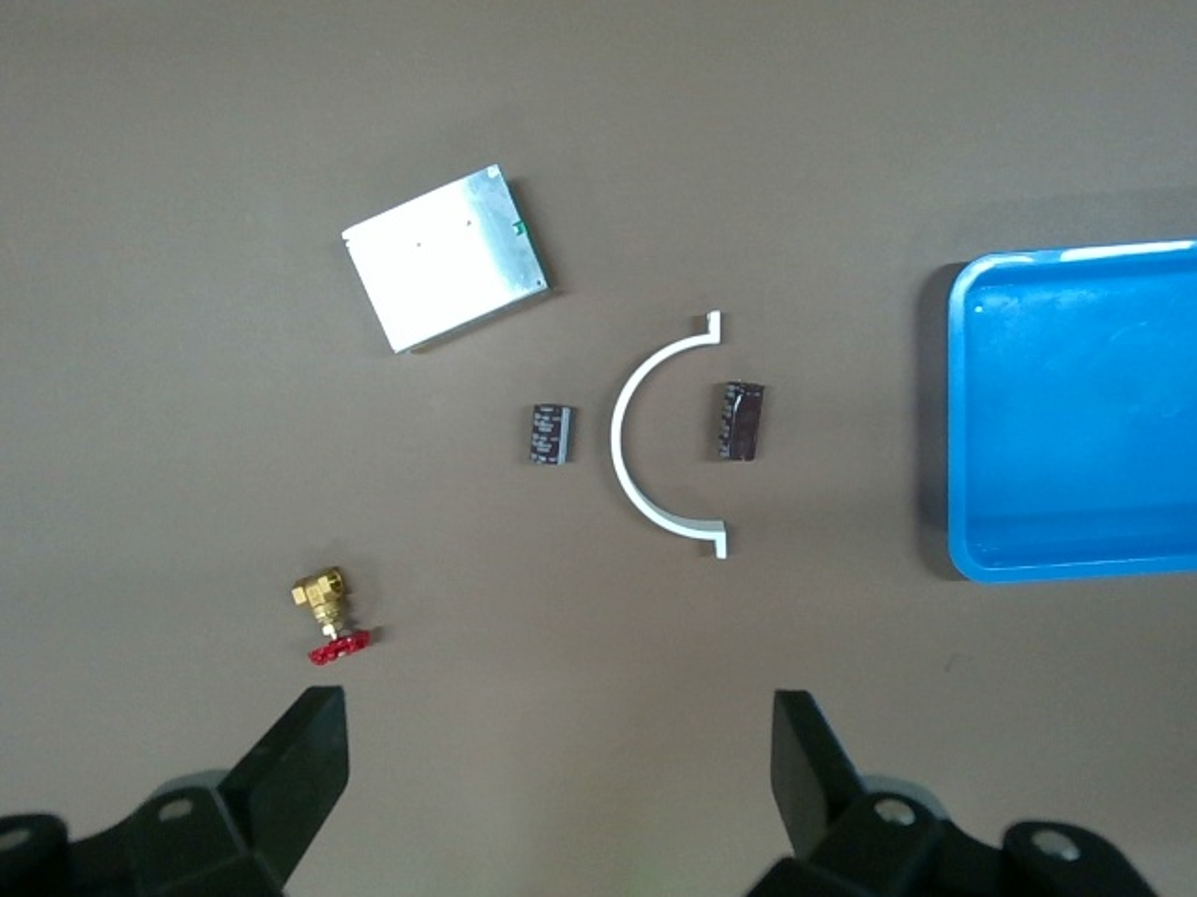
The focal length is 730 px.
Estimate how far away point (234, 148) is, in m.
0.576
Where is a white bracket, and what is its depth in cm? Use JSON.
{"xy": [692, 527], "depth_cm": 59.7}
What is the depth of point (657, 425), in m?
0.605
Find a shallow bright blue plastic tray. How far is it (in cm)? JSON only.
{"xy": [1070, 341], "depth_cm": 58.8}
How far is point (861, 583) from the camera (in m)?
0.623
